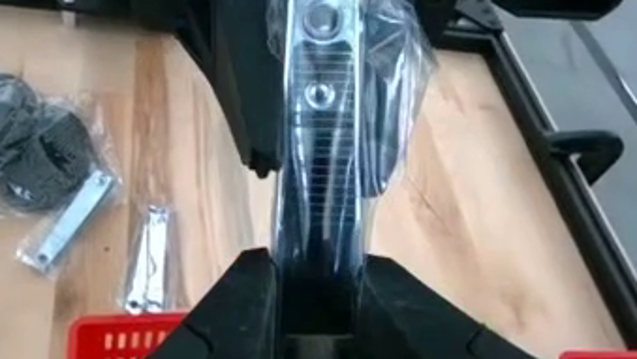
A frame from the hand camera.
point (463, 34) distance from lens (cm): 64
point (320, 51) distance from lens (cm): 10
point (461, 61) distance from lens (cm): 63
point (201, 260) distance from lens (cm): 41
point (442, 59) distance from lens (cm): 63
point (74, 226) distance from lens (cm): 38
